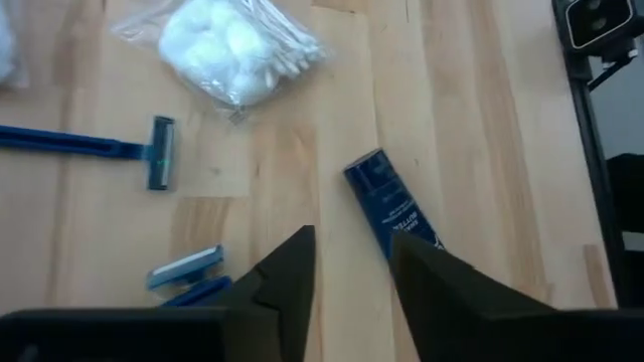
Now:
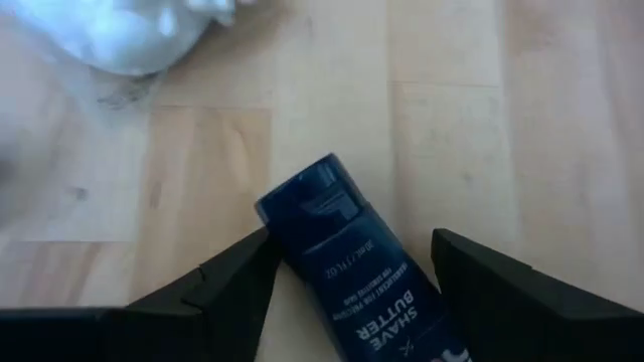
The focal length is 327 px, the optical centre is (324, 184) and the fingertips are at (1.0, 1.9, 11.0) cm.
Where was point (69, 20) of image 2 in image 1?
[216, 76]
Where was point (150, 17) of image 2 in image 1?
[261, 78]
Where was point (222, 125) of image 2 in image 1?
[290, 133]
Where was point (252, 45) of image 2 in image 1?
[301, 89]
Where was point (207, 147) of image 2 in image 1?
[283, 145]
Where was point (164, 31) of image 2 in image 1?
[268, 85]
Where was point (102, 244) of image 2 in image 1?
[231, 199]
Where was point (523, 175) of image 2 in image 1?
[443, 160]
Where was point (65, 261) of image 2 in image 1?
[212, 209]
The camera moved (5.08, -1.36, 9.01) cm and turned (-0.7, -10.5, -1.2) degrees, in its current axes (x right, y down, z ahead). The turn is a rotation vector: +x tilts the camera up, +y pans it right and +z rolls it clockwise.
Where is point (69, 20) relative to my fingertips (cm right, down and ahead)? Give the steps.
Same point in image 1: (216, 76)
Lens distortion: small
Without the rotation = (216, 76) rotated by (0.7, 10.5, 1.2) degrees = (281, 75)
Parallax in x = 281 − 69 = 212 px
Pixels from centre = 281 − 324 = -43 px
Depth = (focal length × move right − pixels from centre × move ahead) / parallax = (327 × 5.08 − (-43) × 9.01) / 212 = (1661.16 − (-387.43)) / 212 = 2048.59 / 212 = 9.7 cm
Right of the camera ≈ -7.7 cm
Down from the camera ≈ -4.9 cm
From the fingertips = (right, down, depth) − fingertips = (-7.7, -4.9, 9.7) − (1.0, 1.9, 11.0) = (-8.7, -6.8, -1.3) cm
Would the fingertips close on that exact spot? no
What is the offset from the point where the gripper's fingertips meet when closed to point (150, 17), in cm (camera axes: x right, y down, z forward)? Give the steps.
Same point in image 1: (261, 78)
Lens distortion: small
Without the rotation = (261, 78) rotated by (0.7, 10.5, 1.2) degrees = (324, 75)
Parallax in x = 324 − 150 = 174 px
Pixels from centre = 324 − 324 = 0 px
Depth = (focal length × move right − pixels from centre × move ahead) / parallax = (327 × 5.08 − 0 × 9.01) / 174 = (1661.16 − 0) / 174 = 1661.16 / 174 = 9.5 cm
Right of the camera = (x − centre x) × depth / focal length = (150 − 324) × 9.5 / 327 = -5.1 cm
Down from the camera = (y − centre y) × depth / focal length = (17 − 184) × 9.5 / 327 = -4.9 cm
From the fingertips = (right, down, depth) − fingertips = (-5.1, -4.9, 9.5) − (1.0, 1.9, 11.0) = (-6.1, -6.8, -1.5) cm
Would the fingertips close on that exact spot? no
